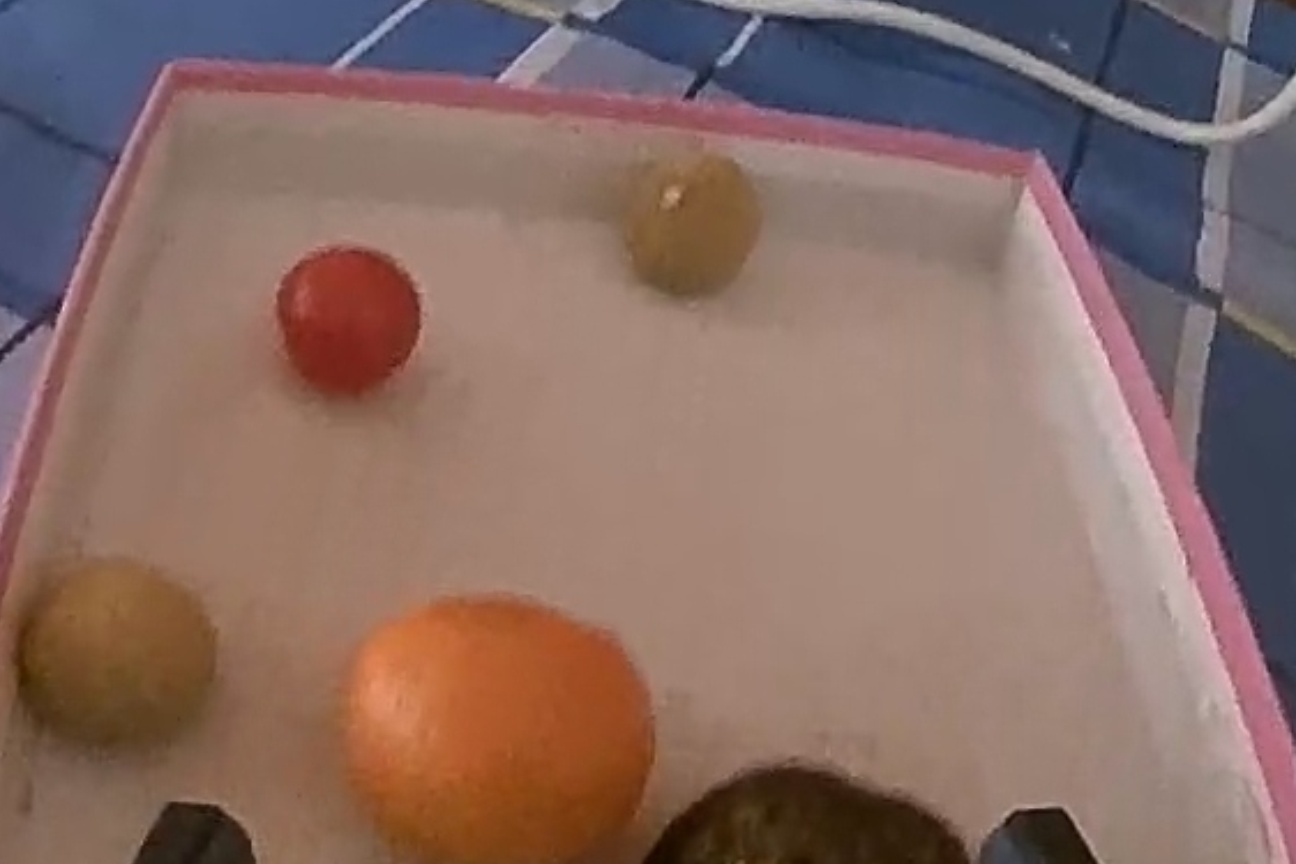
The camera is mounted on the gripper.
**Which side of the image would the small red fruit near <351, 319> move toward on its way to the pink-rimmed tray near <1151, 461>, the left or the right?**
right

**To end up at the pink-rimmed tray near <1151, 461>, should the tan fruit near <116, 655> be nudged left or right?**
right

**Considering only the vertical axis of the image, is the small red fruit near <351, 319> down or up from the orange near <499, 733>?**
up

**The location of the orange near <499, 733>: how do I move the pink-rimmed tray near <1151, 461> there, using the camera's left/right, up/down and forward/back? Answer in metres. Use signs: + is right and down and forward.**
(-0.111, 0.034, -0.065)

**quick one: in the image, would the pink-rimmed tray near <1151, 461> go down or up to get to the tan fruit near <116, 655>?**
down

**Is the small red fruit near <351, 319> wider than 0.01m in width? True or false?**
True.

